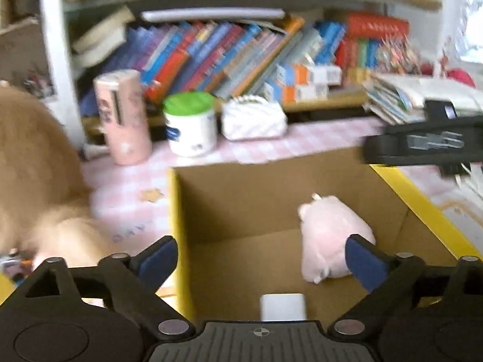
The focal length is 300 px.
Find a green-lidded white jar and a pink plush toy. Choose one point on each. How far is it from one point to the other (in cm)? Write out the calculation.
Green-lidded white jar: at (191, 125), depth ≈ 51.8 cm
Pink plush toy: at (332, 239), depth ≈ 29.3 cm
Gap in the image plane ≈ 24.5 cm
Depth gap = 51.8 - 29.3 = 22.5 cm
Total distance = √(gap in the image plane² + depth gap²) = √(24.5² + 22.5²) = 33.3 cm
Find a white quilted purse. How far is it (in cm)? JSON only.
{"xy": [254, 121], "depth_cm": 58.4}
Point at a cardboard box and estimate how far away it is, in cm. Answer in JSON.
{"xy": [177, 211], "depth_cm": 26.2}
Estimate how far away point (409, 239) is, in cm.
29.4
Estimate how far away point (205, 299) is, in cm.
30.2
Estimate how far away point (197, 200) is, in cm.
33.1
